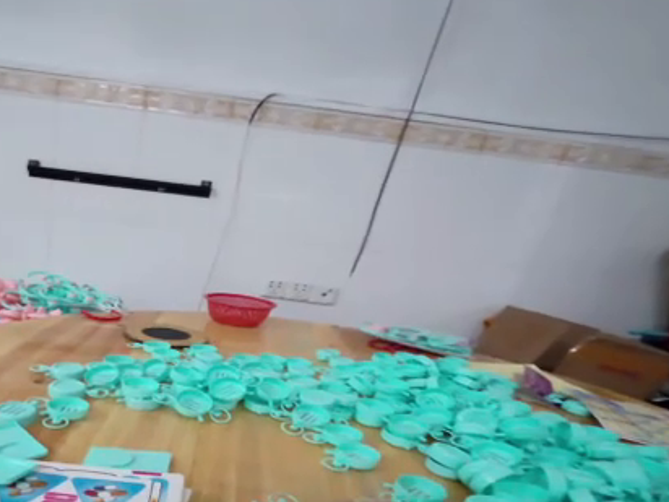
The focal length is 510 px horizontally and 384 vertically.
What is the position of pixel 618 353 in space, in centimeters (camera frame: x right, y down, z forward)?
(75.5, 38.8, 160.6)

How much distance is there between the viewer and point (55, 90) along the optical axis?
4.935 ft

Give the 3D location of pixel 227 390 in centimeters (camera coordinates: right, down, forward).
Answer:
(-13.0, 23.2, 62.5)

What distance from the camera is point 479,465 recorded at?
0.540 m

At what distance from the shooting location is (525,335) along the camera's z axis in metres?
1.755

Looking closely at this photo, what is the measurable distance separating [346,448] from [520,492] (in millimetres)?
172

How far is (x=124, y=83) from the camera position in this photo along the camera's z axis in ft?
5.016

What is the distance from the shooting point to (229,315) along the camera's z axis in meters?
1.125

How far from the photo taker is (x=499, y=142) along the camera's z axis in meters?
1.836

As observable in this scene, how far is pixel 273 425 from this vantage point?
58.7 centimetres

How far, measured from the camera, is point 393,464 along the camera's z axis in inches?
21.68

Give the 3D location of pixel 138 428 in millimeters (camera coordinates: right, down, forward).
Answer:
(-210, 254, 502)

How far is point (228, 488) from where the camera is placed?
0.411 meters
